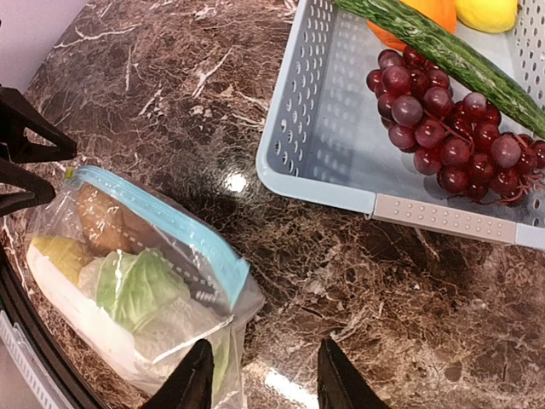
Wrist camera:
Input: distance camera pixel (257, 273)
Options: 780 millimeters | 421 millimeters | 227 millimeters
Output: 227 millimeters
Input: How far does pixel (512, 152) lie from the point of view of this shot?
Options: 86 millimeters | 130 millimeters
Output: 130 millimeters
Input: Tell me the distance between the camera and pixel (289, 220).
Options: 458 millimeters | 230 millimeters
Output: 230 millimeters
Input: Which of pixel (201, 100) or pixel (307, 140) is the shorter distance from the camera?
Options: pixel (307, 140) | pixel (201, 100)
Output: pixel (307, 140)
